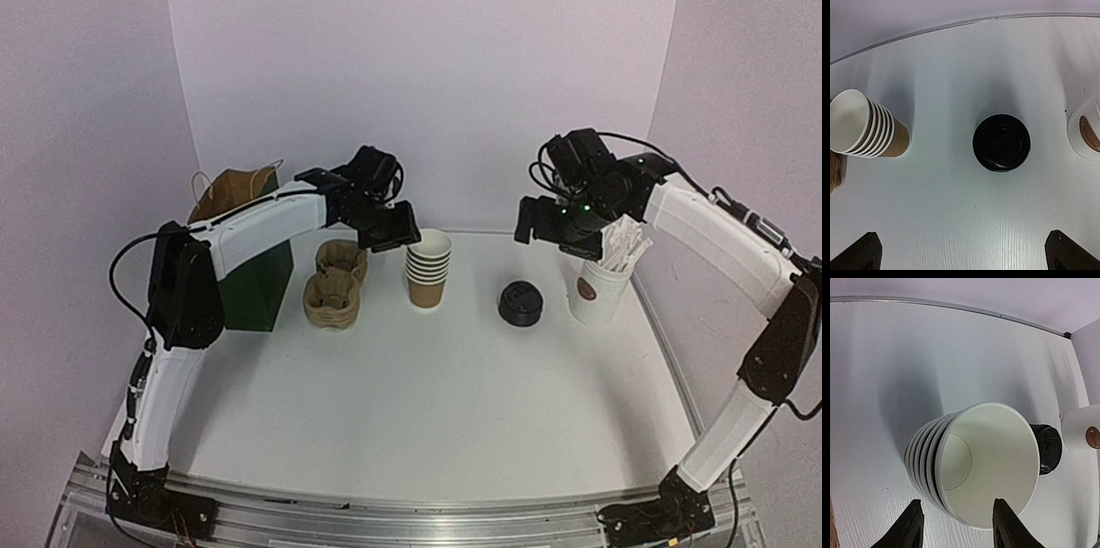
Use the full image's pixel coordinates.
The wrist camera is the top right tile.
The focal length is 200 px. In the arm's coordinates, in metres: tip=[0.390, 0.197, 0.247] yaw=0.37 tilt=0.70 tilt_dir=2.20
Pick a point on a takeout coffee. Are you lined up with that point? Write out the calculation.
Takeout coffee: pixel (1001, 142)
Going straight down, the gripper lands at: (994, 203)
Error right in the picture ≈ 0.016 m
Error up in the picture ≈ 0.095 m
Picture right, in the arm's axes = (cos(yaw), sin(yaw)) = (cos(0.37), sin(0.37)) = (0.932, 0.362)
Picture up, in the arm's axes = (-sin(yaw), cos(yaw)) = (-0.362, 0.932)
Move = error right × picture right + error up × picture up = 0.016 × (0.932, 0.362) + 0.095 × (-0.362, 0.932) = (-0.019, 0.094) m
New position = tip + move = (0.390, 0.197) + (-0.019, 0.094) = (0.371, 0.291) m
Distance to move = √((-0.019)² + 0.094²) = 0.096 m
Lined up (within 0.02 m)? 0.096 ≥ 0.02, so no
